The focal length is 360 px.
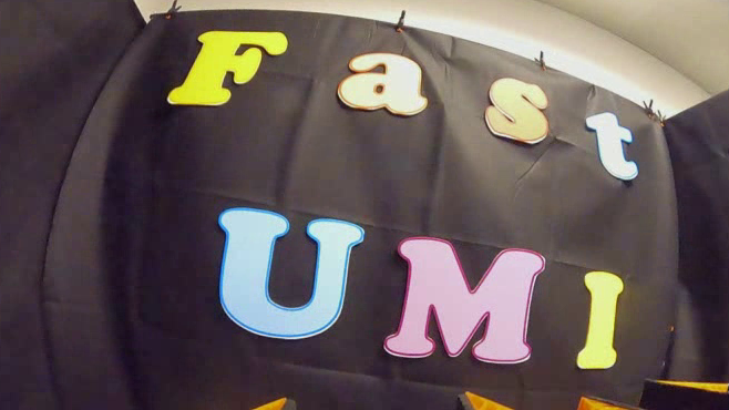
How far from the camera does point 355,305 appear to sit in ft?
2.39

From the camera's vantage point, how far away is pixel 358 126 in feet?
2.85

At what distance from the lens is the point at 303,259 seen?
0.75m

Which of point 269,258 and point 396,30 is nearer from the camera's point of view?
point 269,258

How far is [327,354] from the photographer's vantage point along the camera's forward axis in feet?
2.27

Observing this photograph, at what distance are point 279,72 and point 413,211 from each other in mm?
570

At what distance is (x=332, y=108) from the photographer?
877mm

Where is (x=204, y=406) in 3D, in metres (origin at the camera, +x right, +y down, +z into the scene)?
(-0.375, 0.504, 0.625)

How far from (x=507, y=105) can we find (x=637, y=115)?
63.8 cm

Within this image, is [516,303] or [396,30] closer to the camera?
[516,303]

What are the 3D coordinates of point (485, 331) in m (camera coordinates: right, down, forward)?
(0.277, 0.321, 0.722)

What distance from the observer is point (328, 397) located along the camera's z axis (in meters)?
0.66

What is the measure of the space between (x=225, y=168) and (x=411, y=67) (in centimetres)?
60.2

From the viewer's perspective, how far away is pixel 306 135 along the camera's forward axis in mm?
837

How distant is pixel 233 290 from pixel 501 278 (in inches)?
23.94

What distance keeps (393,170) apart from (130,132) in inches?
28.58

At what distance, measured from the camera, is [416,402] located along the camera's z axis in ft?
2.18

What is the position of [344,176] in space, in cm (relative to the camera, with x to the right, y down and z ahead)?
(-4.8, -7.5, 82.1)

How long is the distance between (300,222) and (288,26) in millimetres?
743

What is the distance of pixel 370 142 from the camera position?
85.6cm
